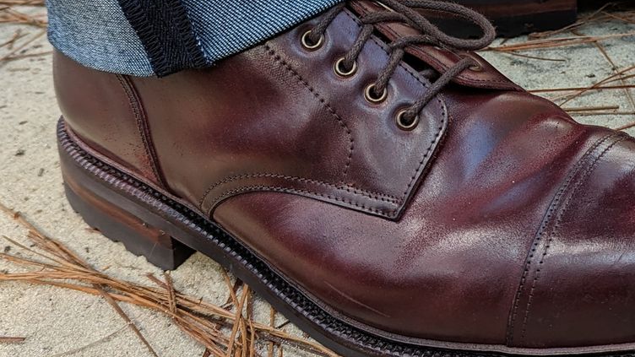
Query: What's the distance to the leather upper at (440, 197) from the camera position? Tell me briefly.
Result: That's 21.3 inches.
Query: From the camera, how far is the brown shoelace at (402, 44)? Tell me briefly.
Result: It's about 22.2 inches away.
